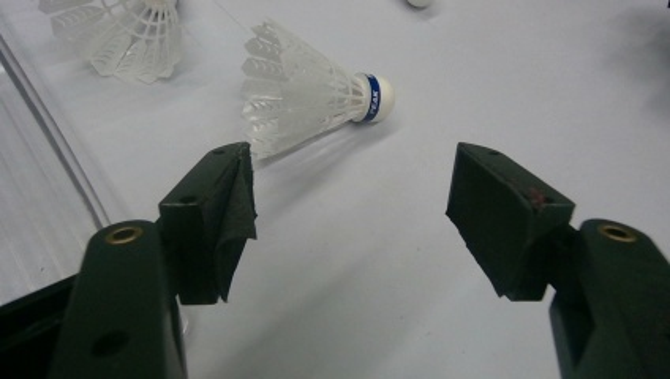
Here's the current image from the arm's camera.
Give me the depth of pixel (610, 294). Close to 5.7 cm.
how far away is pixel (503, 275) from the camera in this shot 8.5 cm or so.
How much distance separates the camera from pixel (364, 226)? Close to 16.9 cm.
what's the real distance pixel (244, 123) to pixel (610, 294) About 17.2 cm, straight-line.
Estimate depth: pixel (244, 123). It's 18.9 cm away.
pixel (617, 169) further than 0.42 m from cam no
